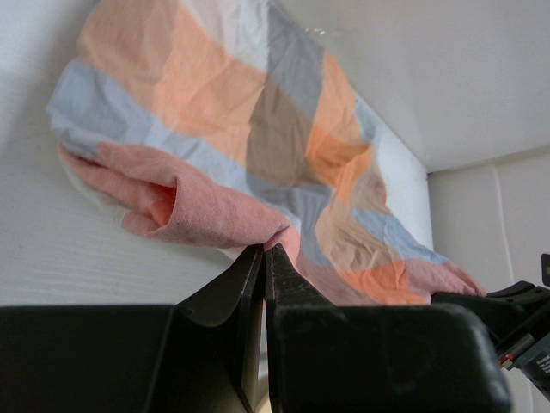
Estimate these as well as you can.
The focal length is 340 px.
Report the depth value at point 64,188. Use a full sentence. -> From where the picture was taken, point 64,188 is about 0.199 meters away.
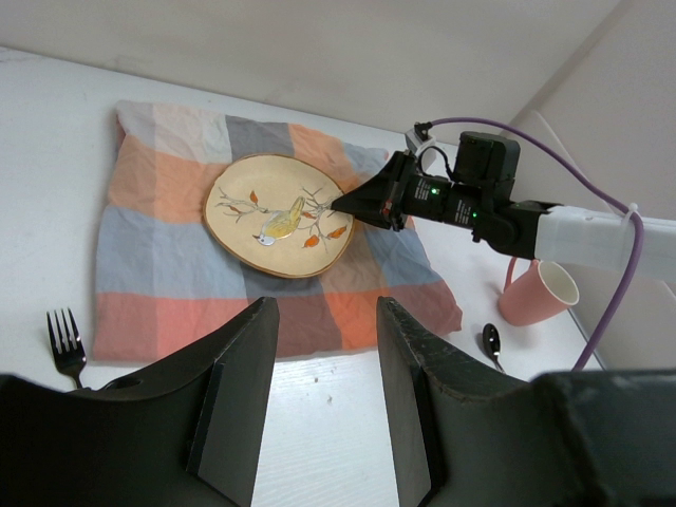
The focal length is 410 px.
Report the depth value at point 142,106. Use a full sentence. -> From where the picture was taken, point 142,106 is about 0.549 meters away.
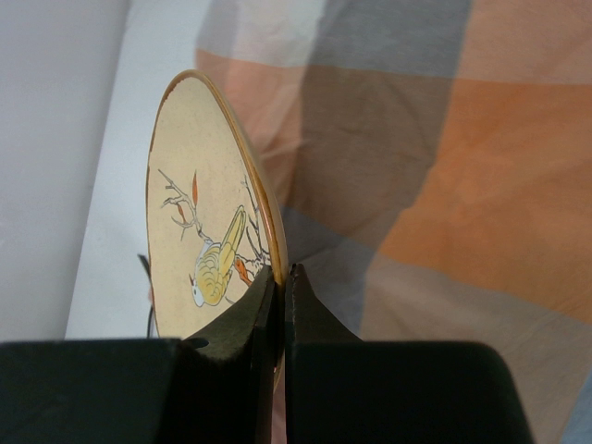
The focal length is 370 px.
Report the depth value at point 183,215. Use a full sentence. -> From where the picture was taken, point 183,215 is about 0.245 meters away.
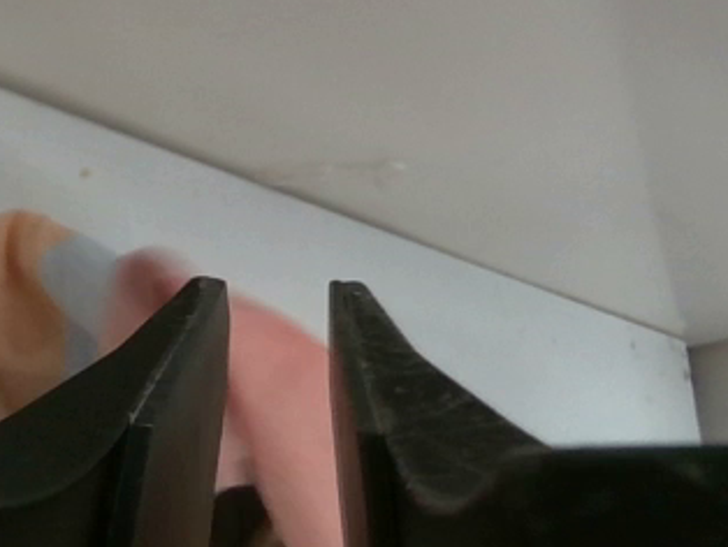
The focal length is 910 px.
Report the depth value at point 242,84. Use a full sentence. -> From where the picture was taken, point 242,84 is about 0.363 meters away.
